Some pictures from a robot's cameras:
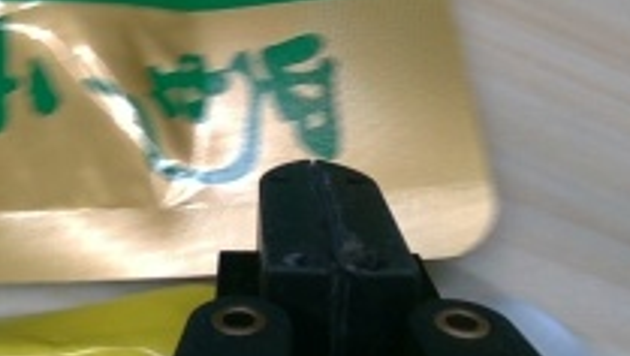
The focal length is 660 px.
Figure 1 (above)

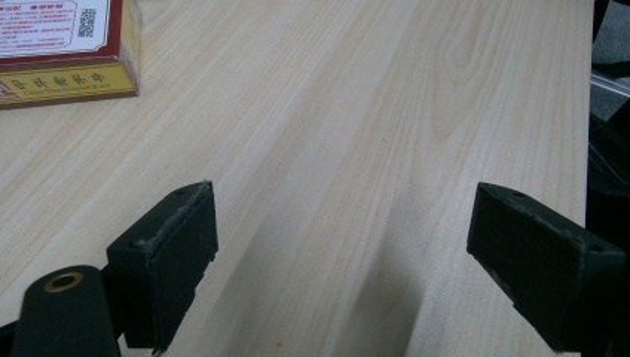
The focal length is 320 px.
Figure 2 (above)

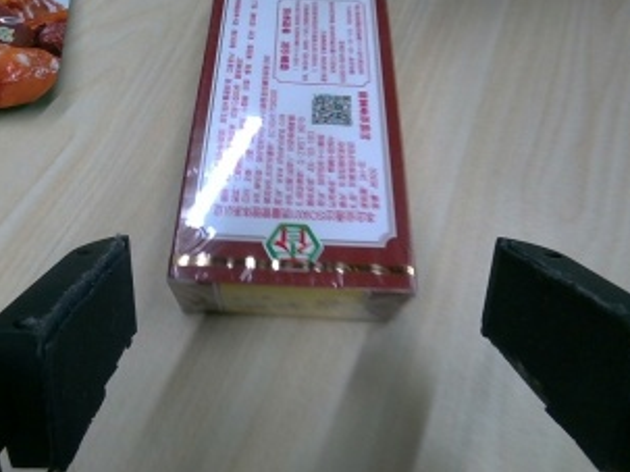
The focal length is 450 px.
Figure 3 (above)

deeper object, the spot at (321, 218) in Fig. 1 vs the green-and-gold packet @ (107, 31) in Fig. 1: The green-and-gold packet @ (107, 31) in Fig. 1.
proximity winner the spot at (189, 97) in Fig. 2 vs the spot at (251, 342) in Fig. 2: The spot at (251, 342) in Fig. 2.
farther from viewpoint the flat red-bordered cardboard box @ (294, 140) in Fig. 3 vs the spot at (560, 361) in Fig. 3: The flat red-bordered cardboard box @ (294, 140) in Fig. 3.
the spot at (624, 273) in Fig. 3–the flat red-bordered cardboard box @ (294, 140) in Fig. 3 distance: 10.5 cm.
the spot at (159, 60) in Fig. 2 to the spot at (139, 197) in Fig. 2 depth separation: 3.2 cm.
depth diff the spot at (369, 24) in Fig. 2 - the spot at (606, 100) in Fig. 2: -82.8 cm.
